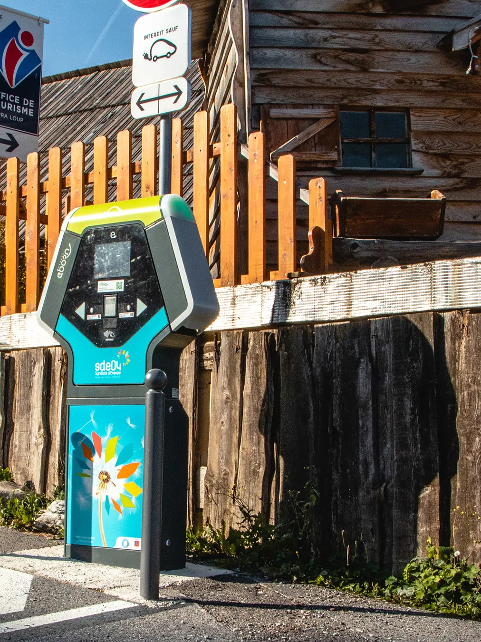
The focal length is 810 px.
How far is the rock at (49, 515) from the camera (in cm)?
499.2
